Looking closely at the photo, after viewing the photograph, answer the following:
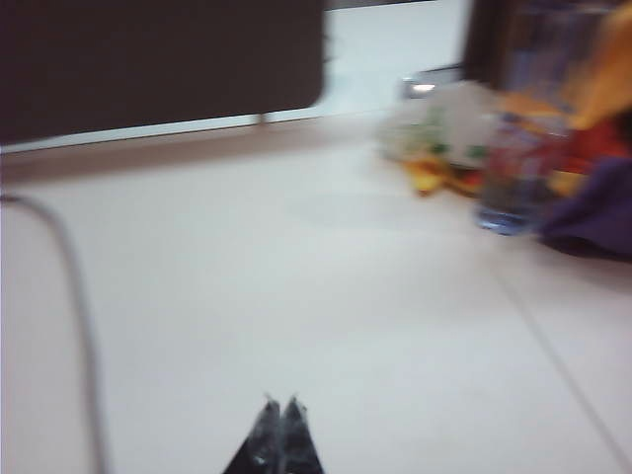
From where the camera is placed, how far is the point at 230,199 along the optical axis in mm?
522

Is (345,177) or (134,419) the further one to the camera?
(345,177)

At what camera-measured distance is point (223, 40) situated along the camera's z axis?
0.574 metres

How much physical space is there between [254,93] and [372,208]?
0.862ft

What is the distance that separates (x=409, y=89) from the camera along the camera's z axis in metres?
0.605

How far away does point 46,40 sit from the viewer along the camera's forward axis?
543mm

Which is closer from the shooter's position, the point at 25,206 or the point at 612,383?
the point at 612,383

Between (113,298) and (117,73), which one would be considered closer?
(113,298)

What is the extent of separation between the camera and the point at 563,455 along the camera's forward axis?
27.3 centimetres

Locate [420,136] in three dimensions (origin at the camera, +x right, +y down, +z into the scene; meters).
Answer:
(0.114, -0.115, 0.522)

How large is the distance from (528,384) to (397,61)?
2.342 feet

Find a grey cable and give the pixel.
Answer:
(74,297)

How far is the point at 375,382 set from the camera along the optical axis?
321mm

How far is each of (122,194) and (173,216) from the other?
0.301 ft

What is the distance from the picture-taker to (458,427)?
0.958 feet

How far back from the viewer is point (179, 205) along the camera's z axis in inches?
20.33

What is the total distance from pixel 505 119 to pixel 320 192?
8.46 inches

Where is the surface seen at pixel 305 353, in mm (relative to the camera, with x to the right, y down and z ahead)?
(-12, 90, 345)
